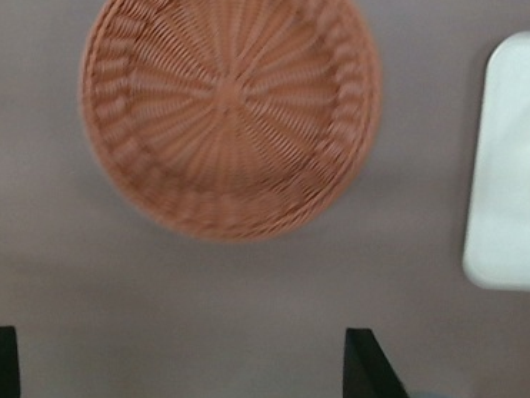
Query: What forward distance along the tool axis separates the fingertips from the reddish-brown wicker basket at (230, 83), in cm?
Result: approximately 42.9 cm
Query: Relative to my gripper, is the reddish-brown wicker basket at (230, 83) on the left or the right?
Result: right
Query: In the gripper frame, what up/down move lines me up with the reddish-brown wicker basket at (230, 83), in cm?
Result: up: 6.0 cm
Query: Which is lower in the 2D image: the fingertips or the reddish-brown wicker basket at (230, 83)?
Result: the fingertips
